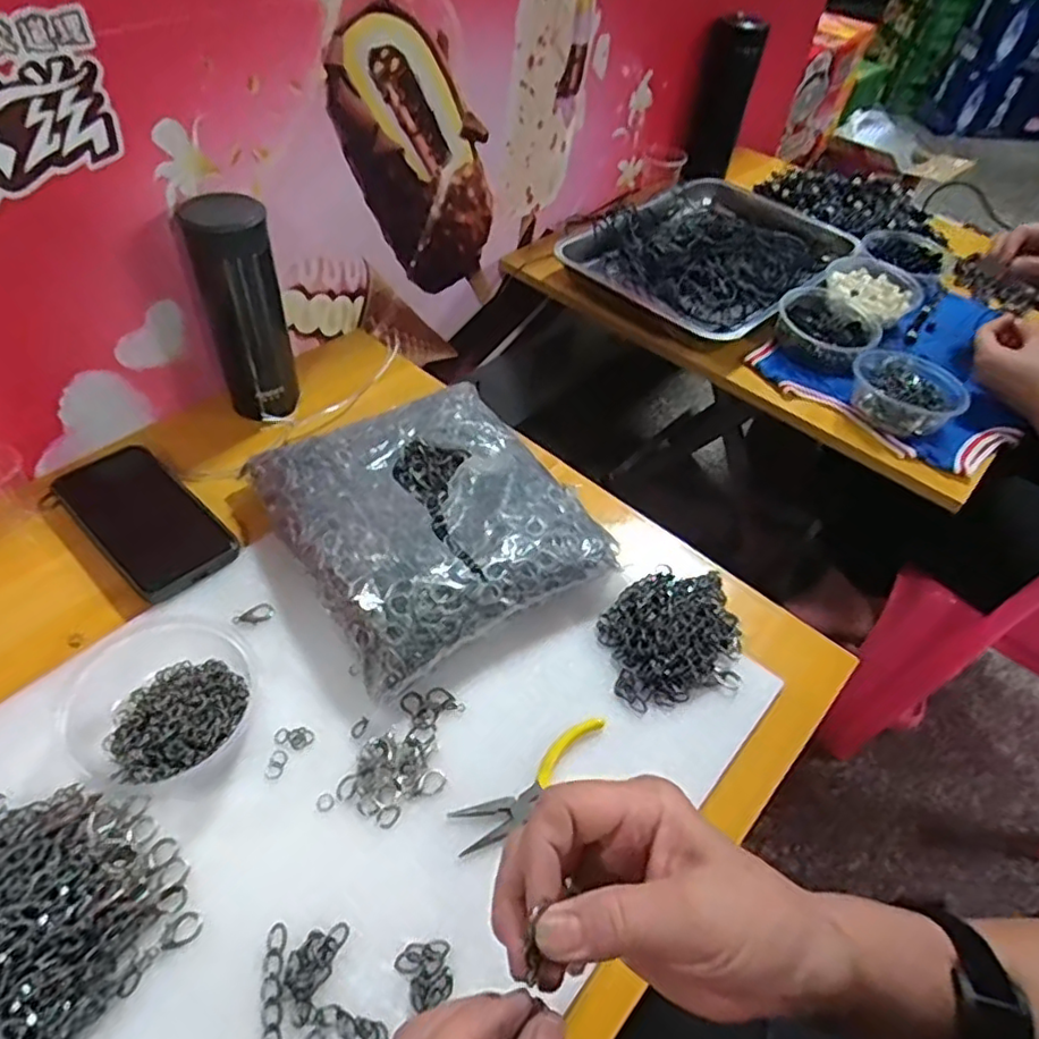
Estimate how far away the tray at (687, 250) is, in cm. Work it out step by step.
Edge pixels: (555, 253), (856, 242)
Actual span across the line of sight ≈ 39.5 cm
Span in pixels = √((856 − 555)² + (253 − 242)²) = 301 px
Focal length ≈ 690 px
Distance = focal length × actual span ÷ span in pixels = 690 × 39.5 ÷ 301 = 90.5 cm
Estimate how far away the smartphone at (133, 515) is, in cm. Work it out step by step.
Edge pixels: (91, 461), (200, 580)
Actual span across the line of sight ≈ 13.5 cm
Span in pixels = √((200 − 91)² + (580 − 461)²) = 161 px
Distance = focal length × actual span ÷ span in pixels = 690 × 13.5 ÷ 161 = 57.9 cm
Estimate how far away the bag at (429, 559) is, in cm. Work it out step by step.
Edge pixels: (365, 685), (615, 540)
Actual span across the line of sight ≈ 23.6 cm
Span in pixels = √((615 − 365)² + (685 − 540)²) = 289 px
Distance = focal length × actual span ÷ span in pixels = 690 × 23.6 ÷ 289 = 56.3 cm
